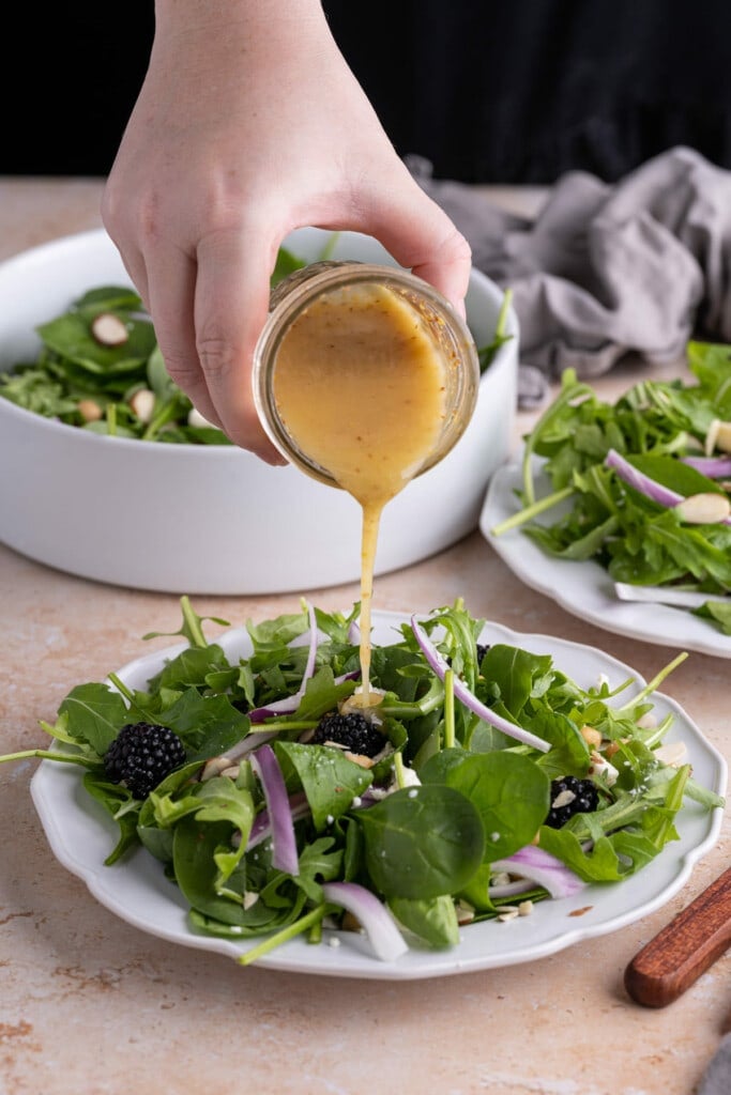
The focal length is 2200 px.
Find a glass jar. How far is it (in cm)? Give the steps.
Location: (416, 307)
Edge pixels: (259, 339), (477, 361)
Size in the image = √((477 - 259)² + (361 - 339)²) = 219 px
Actual size ≈ 6.7 cm
Depth = focal length × actual size / size in the image = 2200 × 6.7 / 219 = 67.3 cm
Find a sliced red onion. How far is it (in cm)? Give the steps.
Location: (470, 696)
Edge pixels: (411, 629), (548, 751)
Size in the image = √((548 - 411)² + (751 - 629)²) = 183 px
Actual size ≈ 5.8 cm
Depth = focal length × actual size / size in the image = 2200 × 5.8 / 183 = 69.7 cm
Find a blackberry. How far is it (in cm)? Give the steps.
Location: (142, 757)
Edge pixels: (107, 776), (178, 737)
Size in the image = √((178 - 107)² + (776 - 737)²) = 81 px
Actual size ≈ 2.5 cm
Depth = focal length × actual size / size in the image = 2200 × 2.5 / 81 = 67.9 cm
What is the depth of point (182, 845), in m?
0.657
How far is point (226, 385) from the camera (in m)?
0.669
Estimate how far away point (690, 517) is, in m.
0.845
